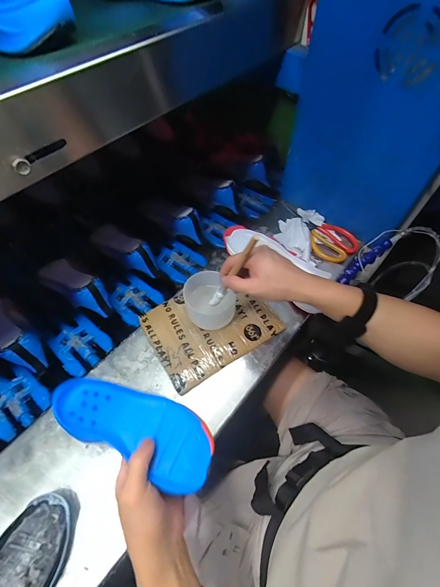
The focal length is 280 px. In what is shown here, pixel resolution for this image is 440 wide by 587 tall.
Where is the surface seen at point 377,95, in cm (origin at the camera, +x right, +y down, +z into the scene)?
(29.4, -36.9, 52.4)

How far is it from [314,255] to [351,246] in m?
0.106

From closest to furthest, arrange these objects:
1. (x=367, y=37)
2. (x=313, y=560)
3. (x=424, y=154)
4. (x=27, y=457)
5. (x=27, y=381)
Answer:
(x=313, y=560) < (x=367, y=37) < (x=27, y=457) < (x=27, y=381) < (x=424, y=154)

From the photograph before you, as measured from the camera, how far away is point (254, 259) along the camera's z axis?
0.401 meters

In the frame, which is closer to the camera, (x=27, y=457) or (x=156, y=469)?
(x=156, y=469)

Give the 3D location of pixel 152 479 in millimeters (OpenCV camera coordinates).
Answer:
(-76, 211, 318)

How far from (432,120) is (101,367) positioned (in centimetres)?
85.4

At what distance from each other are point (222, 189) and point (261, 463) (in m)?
0.643

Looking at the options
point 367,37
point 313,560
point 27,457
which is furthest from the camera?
point 27,457

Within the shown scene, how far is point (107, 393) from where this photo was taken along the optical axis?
0.394 metres

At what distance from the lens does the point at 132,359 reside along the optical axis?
20.31 inches

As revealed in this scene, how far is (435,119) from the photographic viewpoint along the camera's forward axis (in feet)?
1.997

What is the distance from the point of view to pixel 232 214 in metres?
0.781

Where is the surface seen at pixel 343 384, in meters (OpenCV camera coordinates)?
(0.285, 0.211, 0.651)

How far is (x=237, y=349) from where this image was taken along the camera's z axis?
0.516 metres

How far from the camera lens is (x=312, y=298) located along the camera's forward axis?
39.2 centimetres

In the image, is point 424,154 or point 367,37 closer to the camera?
point 367,37

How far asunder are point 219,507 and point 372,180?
0.986 metres

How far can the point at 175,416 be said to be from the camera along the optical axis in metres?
0.358

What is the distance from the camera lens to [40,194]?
0.801 metres

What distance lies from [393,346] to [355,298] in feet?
0.289

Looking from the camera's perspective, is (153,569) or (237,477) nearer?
(153,569)

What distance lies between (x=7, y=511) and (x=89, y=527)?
116mm
